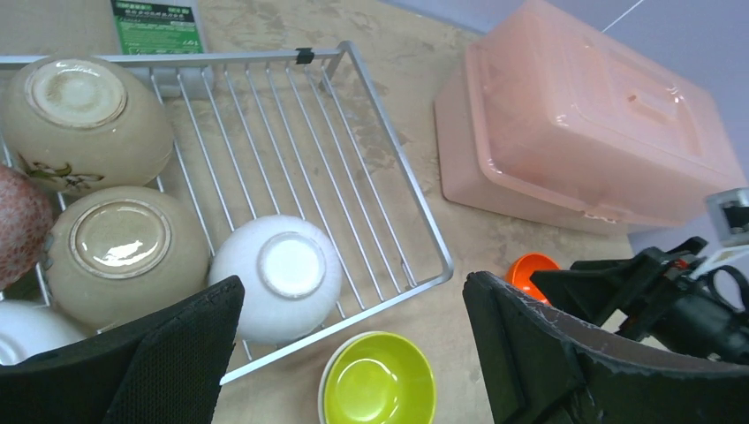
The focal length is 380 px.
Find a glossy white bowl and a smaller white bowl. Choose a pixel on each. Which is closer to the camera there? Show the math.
Glossy white bowl: pixel (276, 252), depth ≈ 29.9 cm
Smaller white bowl: pixel (37, 331), depth ≈ 23.3 cm
Compare the depths: 23.3 < 29.9
Closer to the camera: smaller white bowl
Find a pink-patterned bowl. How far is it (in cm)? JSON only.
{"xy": [24, 203], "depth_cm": 26.0}
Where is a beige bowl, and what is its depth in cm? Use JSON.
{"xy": [128, 249], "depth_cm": 25.5}
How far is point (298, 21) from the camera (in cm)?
53.6
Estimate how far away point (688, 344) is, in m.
0.289
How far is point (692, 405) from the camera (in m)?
0.050
